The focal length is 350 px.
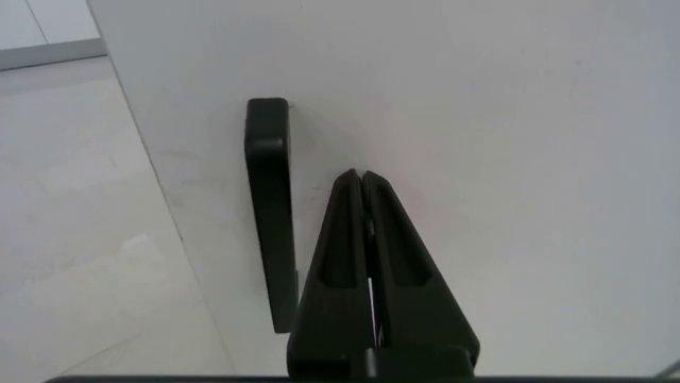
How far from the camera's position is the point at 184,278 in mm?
774

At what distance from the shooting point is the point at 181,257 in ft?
2.680

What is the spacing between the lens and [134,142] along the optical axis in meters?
1.175
